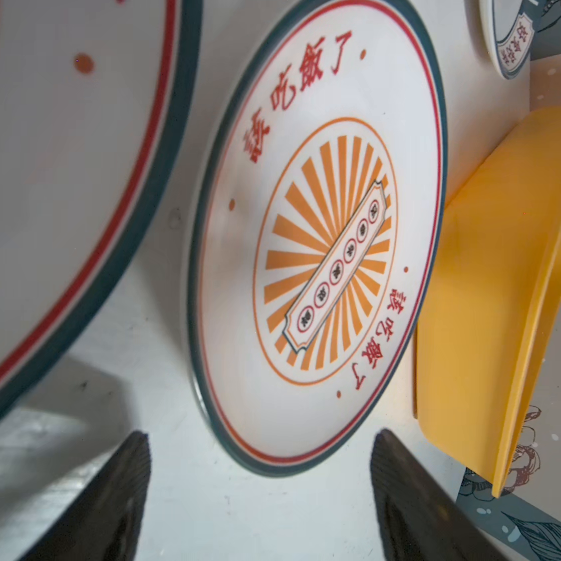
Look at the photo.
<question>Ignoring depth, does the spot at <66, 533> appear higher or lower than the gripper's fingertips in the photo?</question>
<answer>Lower</answer>
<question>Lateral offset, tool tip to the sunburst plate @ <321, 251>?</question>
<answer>2.8 cm to the right</answer>
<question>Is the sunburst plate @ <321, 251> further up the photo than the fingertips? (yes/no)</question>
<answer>Yes</answer>
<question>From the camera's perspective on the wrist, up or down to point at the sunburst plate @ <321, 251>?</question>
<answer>Up</answer>
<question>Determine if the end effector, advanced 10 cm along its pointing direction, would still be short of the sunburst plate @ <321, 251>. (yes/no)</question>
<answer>No</answer>
